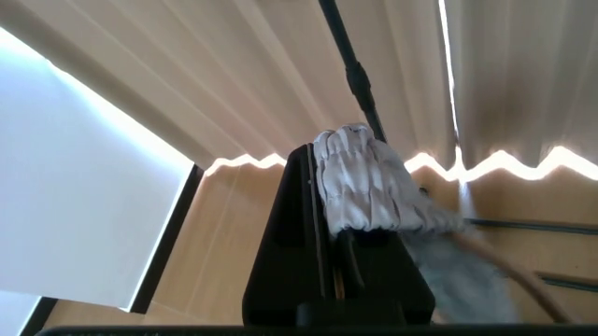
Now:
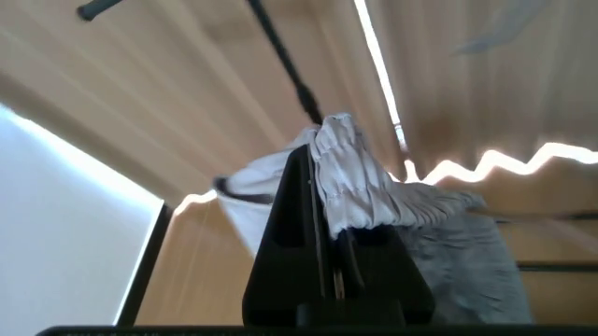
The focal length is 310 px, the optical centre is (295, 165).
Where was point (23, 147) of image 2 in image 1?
[62, 99]
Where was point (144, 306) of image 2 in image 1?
[171, 261]
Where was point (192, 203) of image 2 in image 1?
[222, 166]
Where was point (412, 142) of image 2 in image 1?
[466, 127]
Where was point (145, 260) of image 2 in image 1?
[173, 218]
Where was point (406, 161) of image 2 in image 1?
[456, 147]
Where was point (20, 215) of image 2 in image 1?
[59, 165]
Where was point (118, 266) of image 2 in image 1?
[148, 221]
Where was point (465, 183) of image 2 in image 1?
[519, 179]
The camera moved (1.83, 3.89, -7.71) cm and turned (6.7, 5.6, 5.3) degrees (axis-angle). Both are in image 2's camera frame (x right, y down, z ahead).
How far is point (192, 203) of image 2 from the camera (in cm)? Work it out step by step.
Same point in image 1: (222, 166)
Lens distortion: small
Without the rotation = (222, 166) rotated by (-6.7, -5.6, -5.3) degrees = (191, 211)
Parallax in y = 211 - 203 = 8 px, too small to triangulate
Estimated depth ≈ 189.7 cm
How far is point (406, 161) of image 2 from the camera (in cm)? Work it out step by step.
Same point in image 1: (456, 147)
Lens distortion: small
Without the rotation = (456, 147) rotated by (-6.7, -5.6, -5.3) degrees = (418, 170)
Parallax in x = 418 - 406 = 12 px
Pixels from centre = 418 - 295 = 123 px
Depth = (focal length × move right - pixels from centre × move ahead) / parallax = (310 × 1.83 - 123 × (-7.71)) / 12 = (567.3 - (-948.33)) / 12 = 1515.63 / 12 = 126.3 cm
